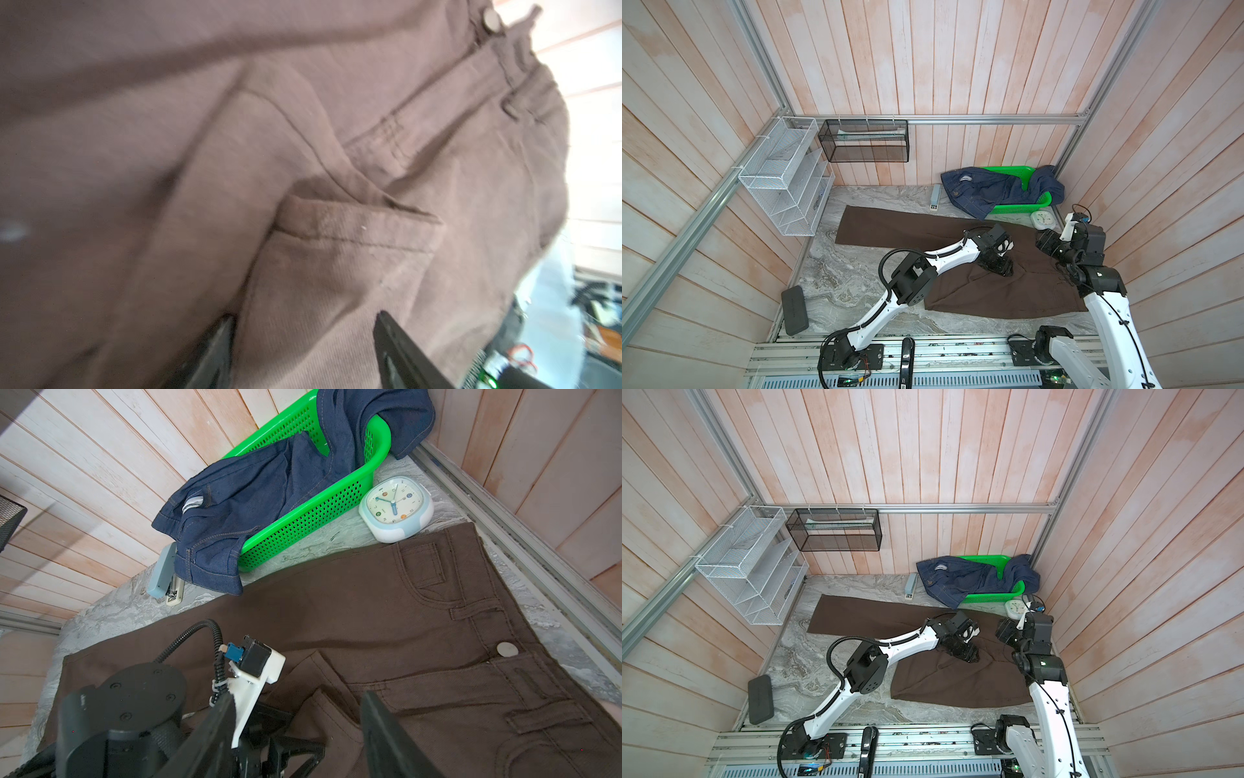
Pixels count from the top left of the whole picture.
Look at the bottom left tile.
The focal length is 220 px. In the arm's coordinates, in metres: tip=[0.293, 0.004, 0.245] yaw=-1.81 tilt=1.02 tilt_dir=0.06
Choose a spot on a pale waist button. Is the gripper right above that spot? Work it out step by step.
Pale waist button: at (507, 649)
Where the gripper would land: (370, 700)
Offset right in the picture ≈ 0.151 m
Offset up in the picture ≈ 0.045 m
Picture right, in the arm's axes = (cos(yaw), sin(yaw)) = (cos(-1.81), sin(-1.81)) = (-0.237, -0.972)
Picture up, in the arm's axes = (-sin(yaw), cos(yaw)) = (0.972, -0.237)
Move = offset right × picture right + offset up × picture up = 0.151 × (-0.237, -0.972) + 0.045 × (0.972, -0.237) = (0.008, -0.157) m
Goal = tip + move = (0.293, 0.004) + (0.008, -0.157) = (0.301, -0.153) m
Distance to move = √(0.008² + (-0.157)²) = 0.157 m
Lined up (within 0.02 m)? 0.157 ≥ 0.02, so no
